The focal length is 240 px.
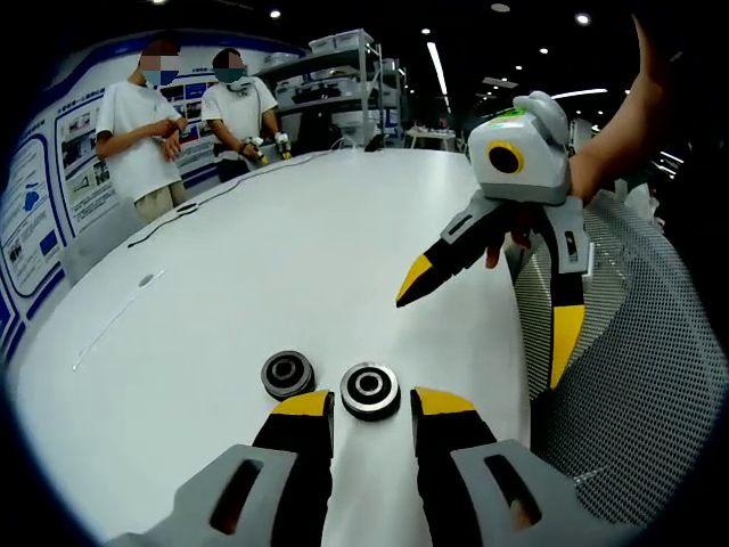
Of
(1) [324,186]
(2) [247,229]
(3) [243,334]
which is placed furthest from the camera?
(1) [324,186]

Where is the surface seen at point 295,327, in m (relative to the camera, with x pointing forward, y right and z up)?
(0.230, -0.073, -0.049)

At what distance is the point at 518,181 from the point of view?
0.137 m

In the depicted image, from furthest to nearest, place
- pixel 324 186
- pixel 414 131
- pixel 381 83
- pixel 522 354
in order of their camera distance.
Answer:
pixel 414 131
pixel 381 83
pixel 324 186
pixel 522 354

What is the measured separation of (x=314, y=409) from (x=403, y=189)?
1.925 ft

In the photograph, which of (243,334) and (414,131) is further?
(414,131)

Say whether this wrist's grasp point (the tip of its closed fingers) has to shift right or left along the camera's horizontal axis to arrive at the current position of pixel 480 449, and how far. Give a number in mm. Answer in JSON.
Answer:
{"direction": "right", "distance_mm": 30}

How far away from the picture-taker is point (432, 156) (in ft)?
3.670

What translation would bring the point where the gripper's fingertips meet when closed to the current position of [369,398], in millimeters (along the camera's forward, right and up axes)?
(34, -3, -23)

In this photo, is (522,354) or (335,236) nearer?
(522,354)

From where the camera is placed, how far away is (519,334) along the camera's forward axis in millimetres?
203

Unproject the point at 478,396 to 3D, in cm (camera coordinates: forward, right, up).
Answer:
(15.9, 8.7, -9.3)

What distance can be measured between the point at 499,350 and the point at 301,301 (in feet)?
0.697

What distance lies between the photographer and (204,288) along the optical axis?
0.289 meters

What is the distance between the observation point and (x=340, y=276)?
29.7 cm

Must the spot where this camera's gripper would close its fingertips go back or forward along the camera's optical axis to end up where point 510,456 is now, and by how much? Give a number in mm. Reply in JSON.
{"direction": "back", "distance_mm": 70}

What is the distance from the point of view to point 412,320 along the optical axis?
0.758 ft

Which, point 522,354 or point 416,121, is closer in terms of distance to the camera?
point 522,354

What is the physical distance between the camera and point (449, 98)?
379.2 cm

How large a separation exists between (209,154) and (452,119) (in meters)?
4.415

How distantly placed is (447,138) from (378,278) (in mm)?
4463

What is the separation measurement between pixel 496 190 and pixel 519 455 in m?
0.178

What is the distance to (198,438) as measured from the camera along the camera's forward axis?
127 millimetres

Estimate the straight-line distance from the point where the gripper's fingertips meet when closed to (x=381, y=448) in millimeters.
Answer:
61

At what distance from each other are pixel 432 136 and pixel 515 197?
442.9 centimetres

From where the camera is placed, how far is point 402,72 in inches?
97.20

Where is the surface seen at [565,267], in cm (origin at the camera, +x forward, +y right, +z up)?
(11.4, 12.4, 0.7)
